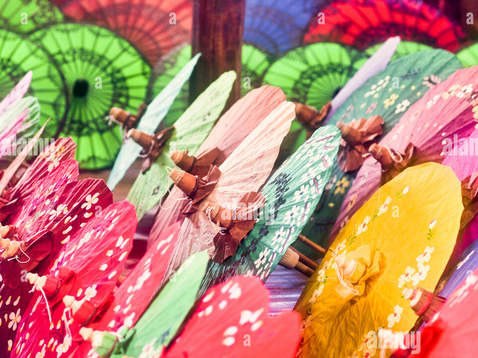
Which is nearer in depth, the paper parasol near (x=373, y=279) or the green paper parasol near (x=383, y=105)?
The paper parasol.
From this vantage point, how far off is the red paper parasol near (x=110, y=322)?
1.51 meters.
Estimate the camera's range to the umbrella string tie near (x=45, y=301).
1.66 meters.
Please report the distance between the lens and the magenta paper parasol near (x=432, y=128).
1.92 meters.
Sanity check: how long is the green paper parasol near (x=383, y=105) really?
0.52 meters.
